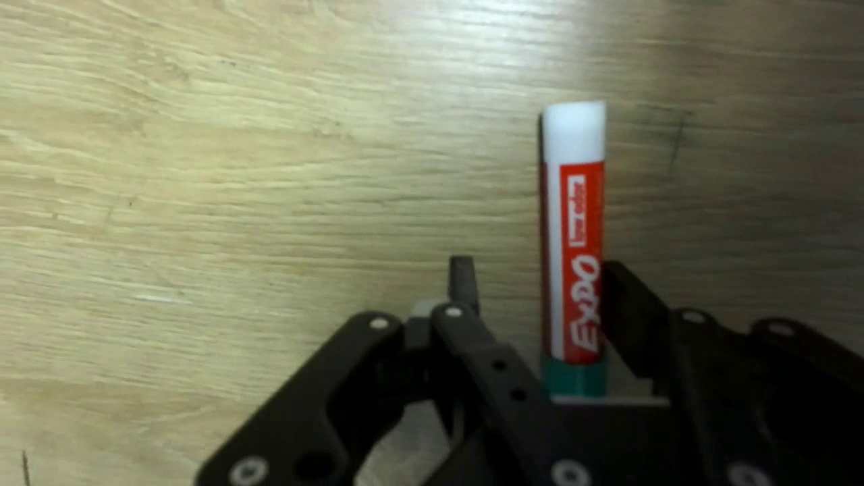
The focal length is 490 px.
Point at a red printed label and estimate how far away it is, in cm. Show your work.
Location: (580, 176)
Opposite edges: (581, 165), (581, 364)
Apparent span = 364 - 165 = 199 px
Real span ≈ 6.8 cm
Depth = focal length · real span / apparent span = 490 · 6.8 / 199 = 16.7 cm
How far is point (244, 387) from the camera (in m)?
0.195
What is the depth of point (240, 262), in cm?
18.3
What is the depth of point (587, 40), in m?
0.154
